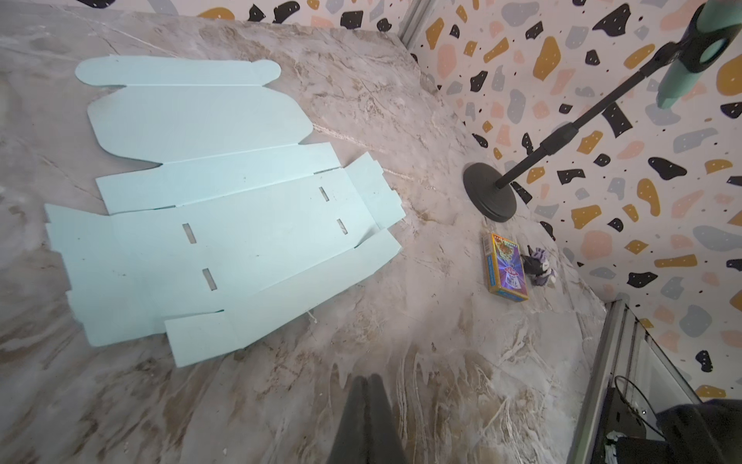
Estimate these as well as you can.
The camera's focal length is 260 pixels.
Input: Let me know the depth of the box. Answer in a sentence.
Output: The box sits about 37.5 cm away.
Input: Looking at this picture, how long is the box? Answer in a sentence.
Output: I'd say 9.1 cm.
